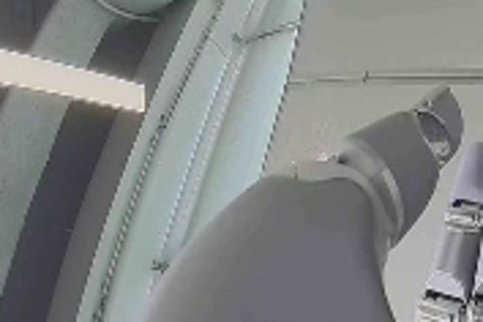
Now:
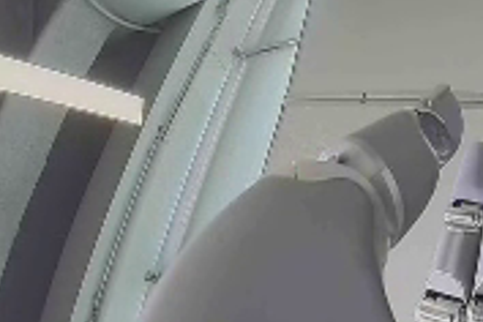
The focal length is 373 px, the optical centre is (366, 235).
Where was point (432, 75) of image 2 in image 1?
[434, 54]
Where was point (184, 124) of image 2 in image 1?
[186, 111]
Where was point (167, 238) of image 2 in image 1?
[173, 226]
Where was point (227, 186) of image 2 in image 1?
[231, 171]
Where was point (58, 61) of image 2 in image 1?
[59, 53]
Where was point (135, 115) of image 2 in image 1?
[138, 103]
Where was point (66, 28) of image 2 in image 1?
[66, 21]
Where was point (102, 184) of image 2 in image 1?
[106, 175]
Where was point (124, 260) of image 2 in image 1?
[130, 250]
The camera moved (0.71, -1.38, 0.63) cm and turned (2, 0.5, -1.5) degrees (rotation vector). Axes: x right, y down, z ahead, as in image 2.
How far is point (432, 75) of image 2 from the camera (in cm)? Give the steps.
Match in image 1: (434, 54)
Lens distortion: too large to triangulate
Depth by eye: about 121.5 cm
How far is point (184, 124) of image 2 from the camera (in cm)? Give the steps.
Match in image 1: (186, 111)
Lens distortion: too large to triangulate
Depth by eye: about 172.5 cm
